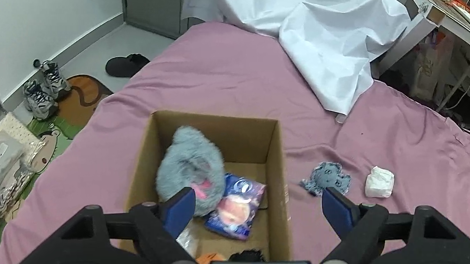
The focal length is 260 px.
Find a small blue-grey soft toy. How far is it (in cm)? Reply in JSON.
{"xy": [327, 177], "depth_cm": 36.2}
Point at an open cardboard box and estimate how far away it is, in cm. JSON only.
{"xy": [278, 162], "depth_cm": 28.4}
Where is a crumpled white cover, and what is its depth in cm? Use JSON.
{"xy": [297, 2], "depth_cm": 63.8}
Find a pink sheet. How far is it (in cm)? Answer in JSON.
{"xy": [228, 71], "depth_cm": 49.6}
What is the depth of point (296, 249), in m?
0.301
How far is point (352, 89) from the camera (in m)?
0.488
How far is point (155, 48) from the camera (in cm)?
127.3
